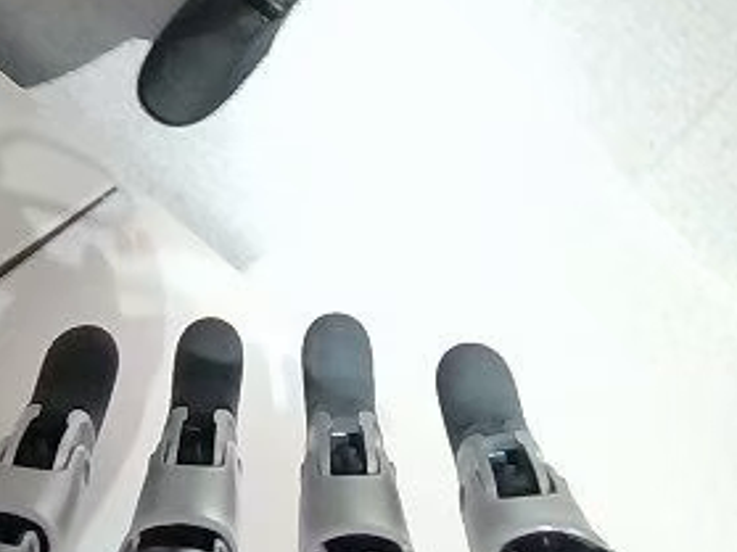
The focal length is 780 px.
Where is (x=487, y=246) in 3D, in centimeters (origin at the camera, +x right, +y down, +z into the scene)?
(8.1, -2.0, 58.0)

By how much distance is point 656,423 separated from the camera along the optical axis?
0.62m

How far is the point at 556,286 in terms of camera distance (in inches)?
23.40

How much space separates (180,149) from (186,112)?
0.03m

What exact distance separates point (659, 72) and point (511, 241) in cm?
14.6

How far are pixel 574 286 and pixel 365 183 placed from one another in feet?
0.56

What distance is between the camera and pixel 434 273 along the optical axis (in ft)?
1.89

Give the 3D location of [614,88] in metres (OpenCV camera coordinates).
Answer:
(0.161, -0.125, 0.578)

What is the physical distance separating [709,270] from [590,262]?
0.09 m

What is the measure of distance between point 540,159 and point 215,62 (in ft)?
0.77

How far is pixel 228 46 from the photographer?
1.607 ft

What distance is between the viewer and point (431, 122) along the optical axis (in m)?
0.56

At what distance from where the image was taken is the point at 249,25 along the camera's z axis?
48.9 cm

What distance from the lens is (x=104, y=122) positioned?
50.9 cm

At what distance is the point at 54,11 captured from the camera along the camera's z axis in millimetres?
491

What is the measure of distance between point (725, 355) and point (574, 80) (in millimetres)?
233

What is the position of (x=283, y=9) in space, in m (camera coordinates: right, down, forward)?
(-0.054, -0.166, 0.503)

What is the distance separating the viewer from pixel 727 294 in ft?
2.03
